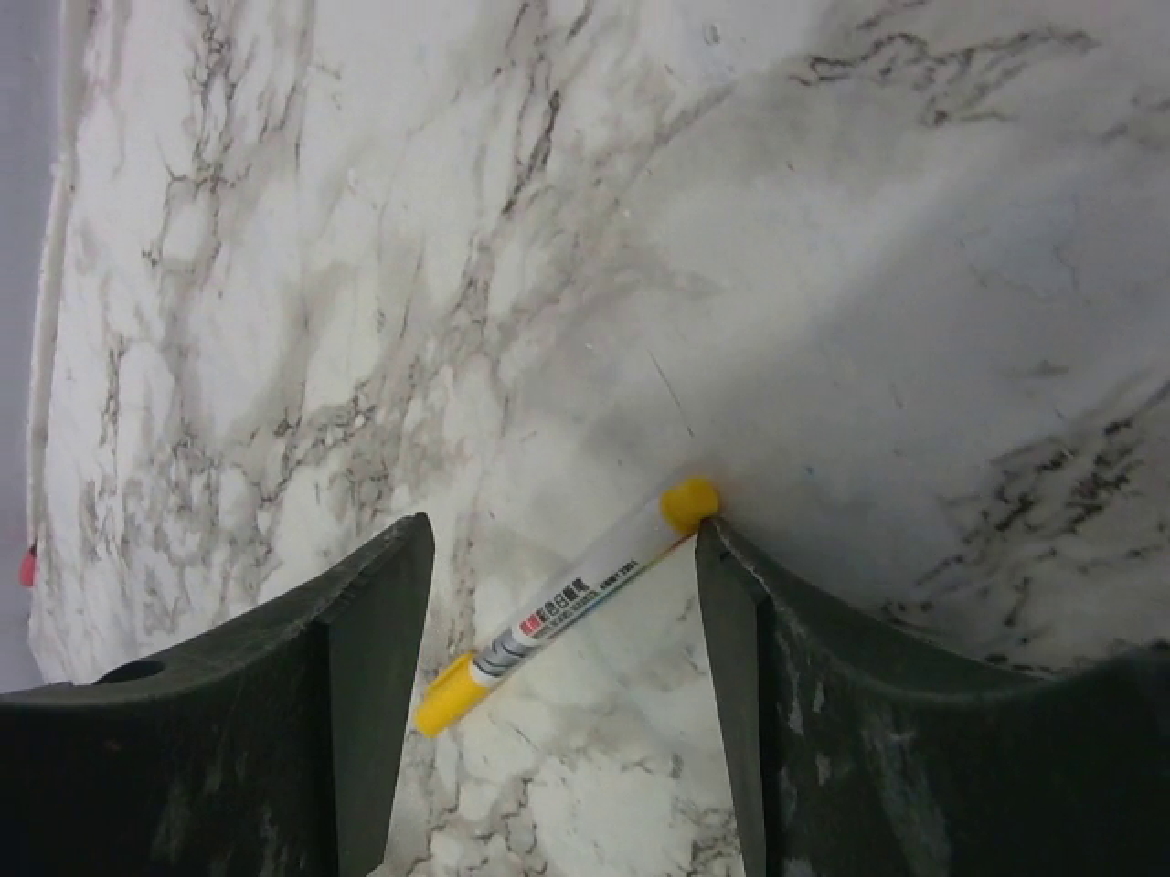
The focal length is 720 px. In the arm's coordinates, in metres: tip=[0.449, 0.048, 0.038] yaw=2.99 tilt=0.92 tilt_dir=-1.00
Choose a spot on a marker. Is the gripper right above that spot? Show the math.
Marker: at (644, 538)
Going straight down, the gripper lands at: (626, 511)
Offset right in the picture ~ 0.007 m
Offset up in the picture ~ -0.004 m
Picture right, in the arm's axes = (cos(yaw), sin(yaw)) = (cos(2.99), sin(2.99)) = (-0.989, 0.151)
Picture up, in the arm's axes = (-sin(yaw), cos(yaw)) = (-0.151, -0.989)
Move = offset right * picture right + offset up * picture up = 0.007 * (-0.989, 0.151) + (-0.004) * (-0.151, -0.989) = (-0.006, 0.005) m
New position = tip + move = (0.449, 0.048) + (-0.006, 0.005) = (0.443, 0.053) m
Length of the move = sqrt((-0.006)**2 + 0.005**2) = 0.008 m
Lined up (within 0.02 m)? 0.008 < 0.02, so yes
